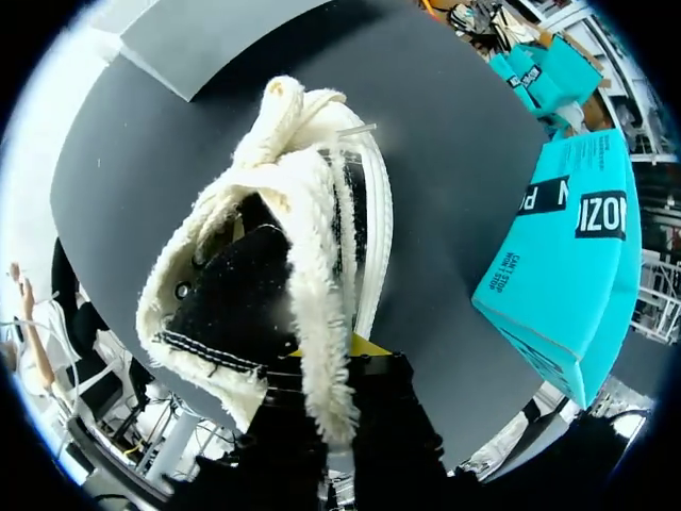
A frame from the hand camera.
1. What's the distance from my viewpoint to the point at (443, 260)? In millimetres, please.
Roughly 216 mm
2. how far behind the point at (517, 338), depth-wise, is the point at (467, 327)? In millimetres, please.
Roughly 56 mm
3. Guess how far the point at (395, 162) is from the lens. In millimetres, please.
Roughly 199 mm
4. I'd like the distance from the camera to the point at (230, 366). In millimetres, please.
Roughly 72 mm
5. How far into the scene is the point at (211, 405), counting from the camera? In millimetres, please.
Roughly 218 mm
